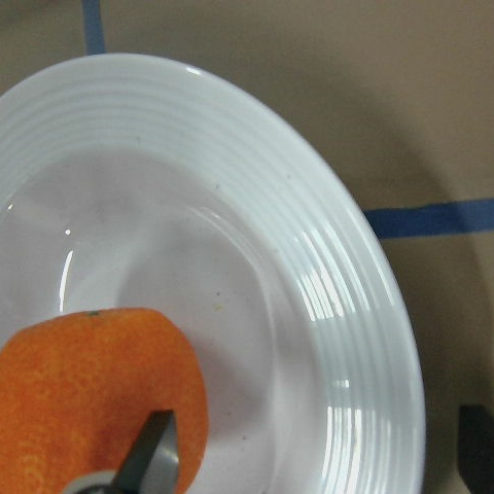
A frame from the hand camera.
- Within the frame, could more equal-width items be lined up side by side to the left of the plate at <125, 179> than to its right?
= no
- Answer false or true: in the wrist camera view, the gripper is to the left of the orange at <76, 381>.
= false
